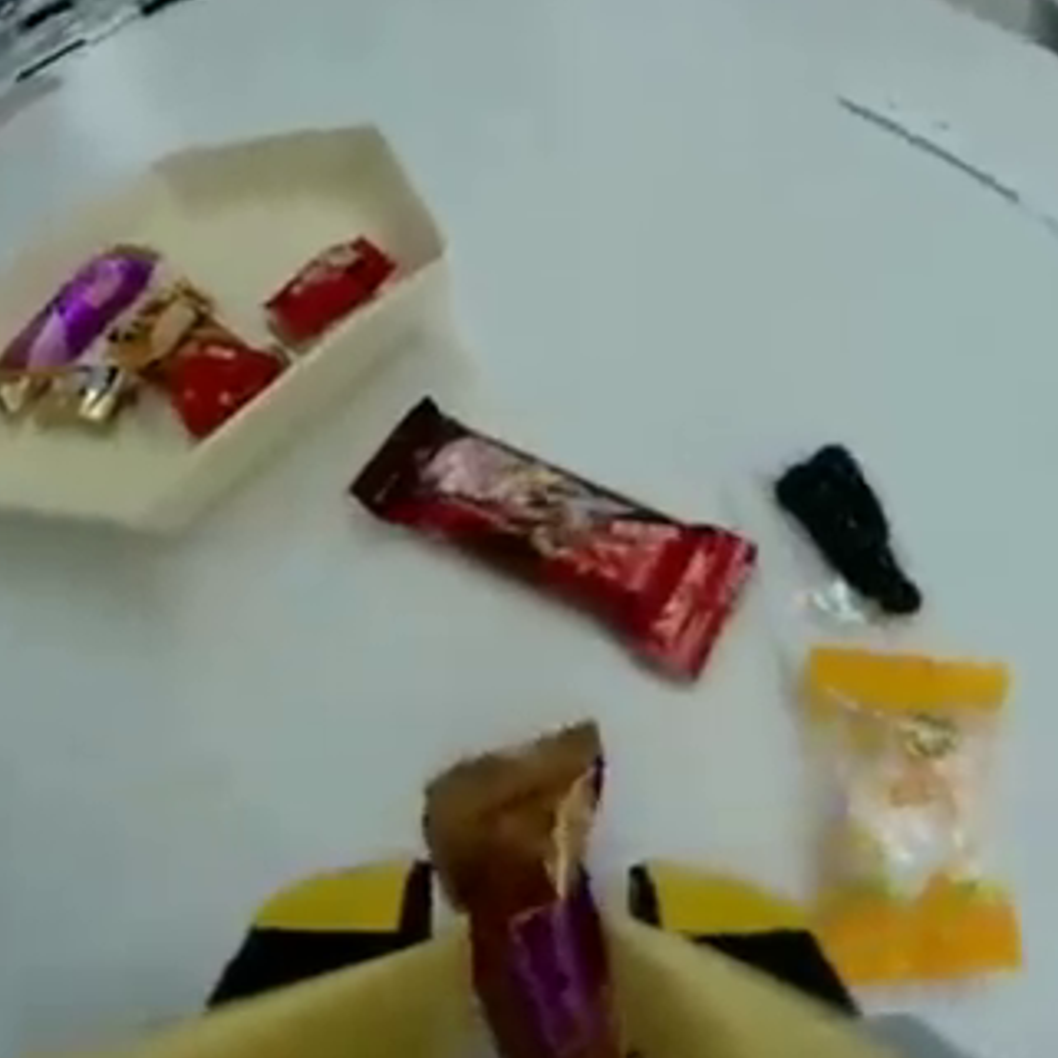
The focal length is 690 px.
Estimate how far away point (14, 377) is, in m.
0.204
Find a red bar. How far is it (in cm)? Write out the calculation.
Location: (555, 532)
Endpoints: (380, 450), (728, 618)
Size in the image = sqrt((728 - 380)^2 + (618 - 450)^2) = 386 px
Actual size: about 9.6 cm
Depth = focal length * actual size / size in the image = 690 * 9.6 / 386 = 17.2 cm
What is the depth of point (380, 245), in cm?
23.2
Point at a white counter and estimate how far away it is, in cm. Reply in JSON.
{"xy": [812, 242], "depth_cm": 23.8}
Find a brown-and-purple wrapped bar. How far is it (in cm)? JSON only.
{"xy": [542, 983], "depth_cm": 10.2}
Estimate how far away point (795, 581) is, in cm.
16.4
